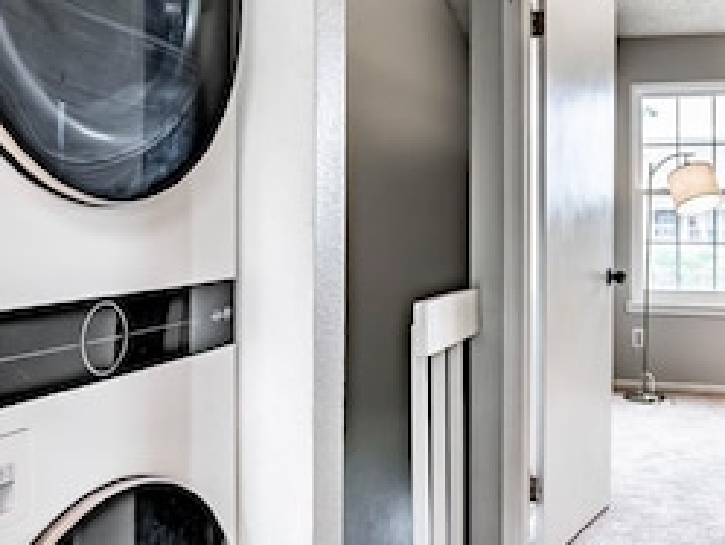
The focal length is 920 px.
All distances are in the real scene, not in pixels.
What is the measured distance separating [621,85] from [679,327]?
5.25 ft

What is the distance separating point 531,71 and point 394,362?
1152 mm

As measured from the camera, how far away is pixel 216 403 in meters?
1.23

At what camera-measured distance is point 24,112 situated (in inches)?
33.9

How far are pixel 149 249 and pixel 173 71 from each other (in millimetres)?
208

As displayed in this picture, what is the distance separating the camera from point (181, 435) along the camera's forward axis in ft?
3.78

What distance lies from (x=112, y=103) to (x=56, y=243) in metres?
0.16

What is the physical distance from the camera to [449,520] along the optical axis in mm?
2818

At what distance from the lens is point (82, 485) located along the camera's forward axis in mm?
982

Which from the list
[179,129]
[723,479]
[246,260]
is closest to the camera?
[179,129]

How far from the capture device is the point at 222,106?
1.17 meters

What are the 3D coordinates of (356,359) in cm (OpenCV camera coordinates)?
(-1, 21, 222)

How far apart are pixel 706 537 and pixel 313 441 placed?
8.26 ft

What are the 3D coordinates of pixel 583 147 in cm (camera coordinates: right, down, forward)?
(83, -47, 337)

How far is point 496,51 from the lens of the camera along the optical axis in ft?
9.76

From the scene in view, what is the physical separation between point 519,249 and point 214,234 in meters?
1.88

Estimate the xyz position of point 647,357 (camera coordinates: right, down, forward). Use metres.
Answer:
(1.85, 0.54, 5.84)

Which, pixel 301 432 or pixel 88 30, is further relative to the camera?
pixel 301 432

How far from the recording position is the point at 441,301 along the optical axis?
2.62m

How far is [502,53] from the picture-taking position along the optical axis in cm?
296

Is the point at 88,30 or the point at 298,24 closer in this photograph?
the point at 88,30

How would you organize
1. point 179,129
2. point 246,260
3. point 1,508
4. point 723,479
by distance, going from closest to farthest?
point 1,508, point 179,129, point 246,260, point 723,479
